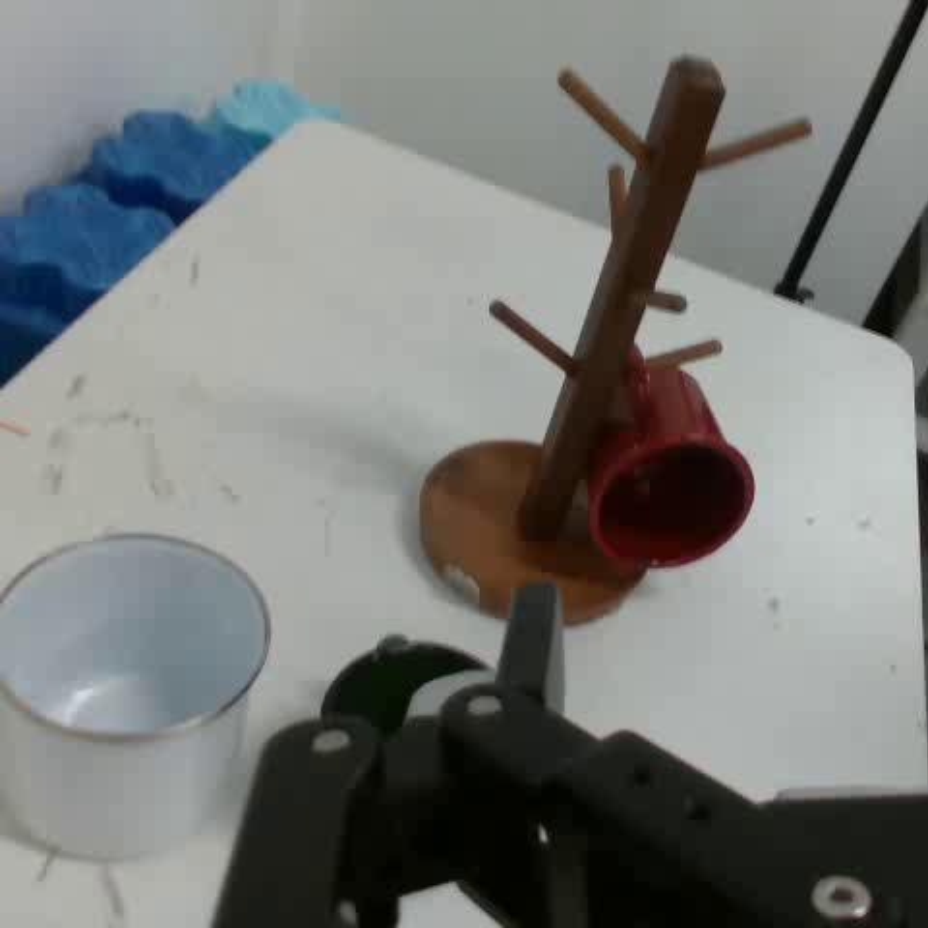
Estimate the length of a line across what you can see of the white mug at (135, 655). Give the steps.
Real size ≈ 13.7 cm
Endpoints: (135, 534), (135, 857)
Size in pixels = 857 - 534 = 323 px
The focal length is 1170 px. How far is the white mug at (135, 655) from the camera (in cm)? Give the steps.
Distance from the camera = focal length × real size / size in pixels = 1170 × 13.7 / 323 = 49.6 cm
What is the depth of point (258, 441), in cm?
72.9
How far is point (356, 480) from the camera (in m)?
0.735
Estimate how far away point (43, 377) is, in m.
0.704
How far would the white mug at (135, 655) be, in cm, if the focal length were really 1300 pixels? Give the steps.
Distance from the camera = focal length × real size / size in pixels = 1300 × 13.7 / 323 = 55.1 cm
